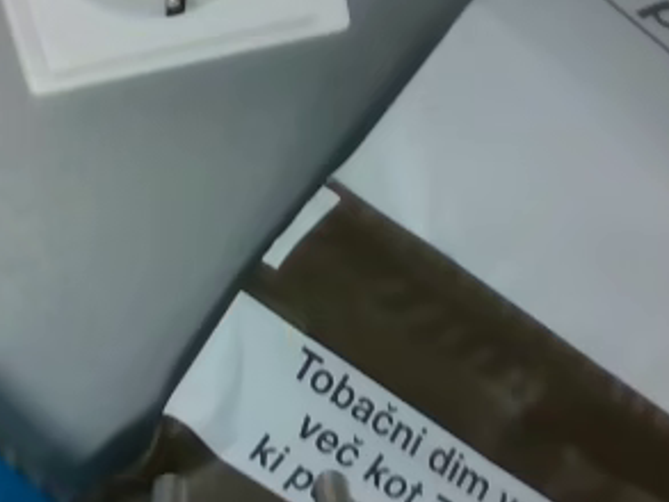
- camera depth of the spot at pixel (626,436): 13.5 inches
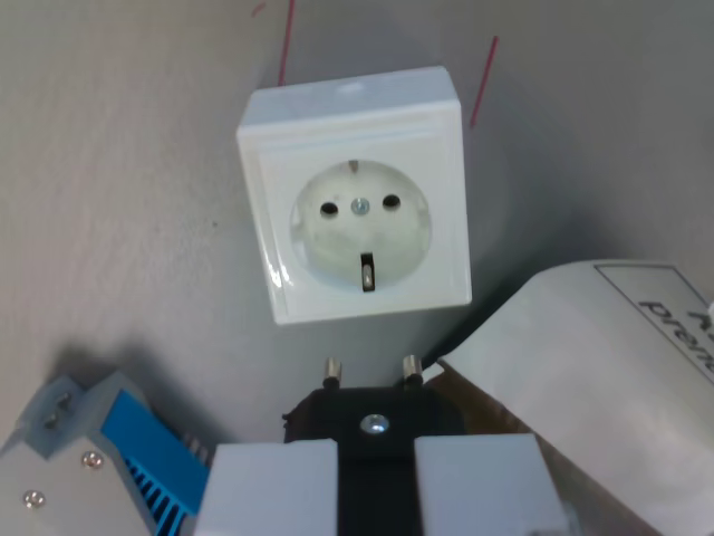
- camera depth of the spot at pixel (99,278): 9.9 inches
